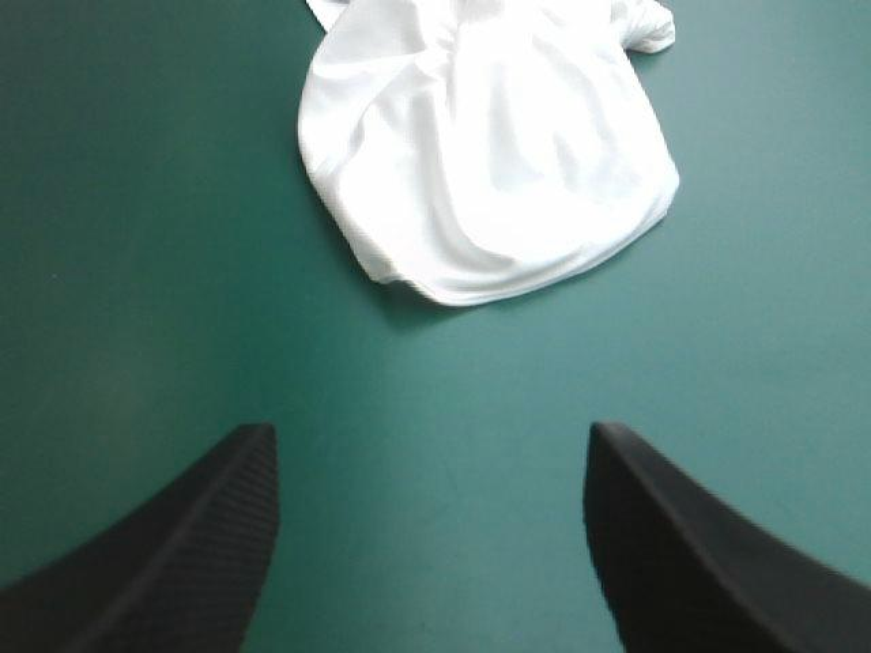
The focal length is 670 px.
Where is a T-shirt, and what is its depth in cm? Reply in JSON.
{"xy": [486, 150], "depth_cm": 39.8}
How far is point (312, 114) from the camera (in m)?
0.414
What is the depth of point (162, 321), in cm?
32.5
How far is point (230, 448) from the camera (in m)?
0.104
